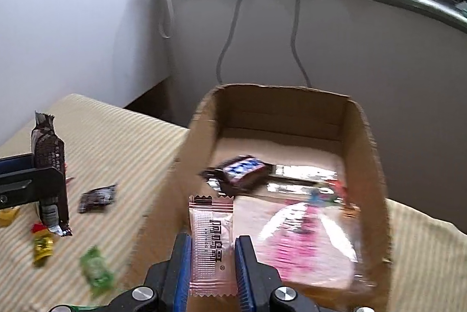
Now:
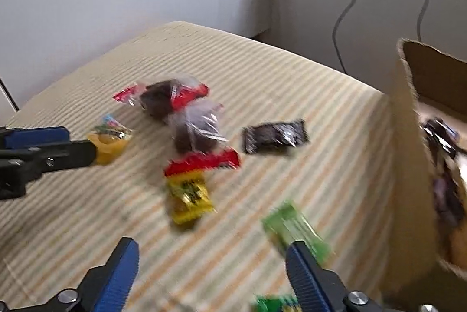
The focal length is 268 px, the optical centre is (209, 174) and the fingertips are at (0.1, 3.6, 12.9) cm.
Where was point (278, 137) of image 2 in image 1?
[96, 199]
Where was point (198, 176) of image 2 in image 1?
[48, 232]
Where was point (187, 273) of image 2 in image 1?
[37, 291]
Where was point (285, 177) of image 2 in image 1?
[98, 228]
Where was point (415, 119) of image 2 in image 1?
[179, 166]
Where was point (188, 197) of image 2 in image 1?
[40, 246]
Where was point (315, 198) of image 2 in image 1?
[114, 243]
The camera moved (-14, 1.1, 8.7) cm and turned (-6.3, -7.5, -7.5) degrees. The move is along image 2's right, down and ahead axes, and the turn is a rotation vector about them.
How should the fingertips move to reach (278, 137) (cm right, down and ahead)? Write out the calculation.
In image 1: (96, 199)
Lens distortion: too large to triangulate
Estimated depth ≈ 20.0 cm
Right of the camera ≈ 5.3 cm
Down from the camera ≈ -2.9 cm
From the fingertips = (right, down, depth) - fingertips = (5.3, -2.9, 20.0) - (0.1, 3.6, 12.9) = (5.2, -6.5, 7.1) cm
Between the fingers? no
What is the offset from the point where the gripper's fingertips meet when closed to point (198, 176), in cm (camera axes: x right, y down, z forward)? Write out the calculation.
In image 1: (48, 232)
Lens distortion: too large to triangulate
Estimated depth ≈ 18.7 cm
Right of the camera = (x - centre x) × depth / focal length = (198 - 209) × 18.7 / 268 = -0.8 cm
Down from the camera = (y - centre y) × depth / focal length = (176 - 174) × 18.7 / 268 = 0.1 cm
From the fingertips = (right, down, depth) - fingertips = (-0.8, 0.1, 18.7) - (0.1, 3.6, 12.9) = (-0.9, -3.5, 5.8) cm
Between the fingers? no
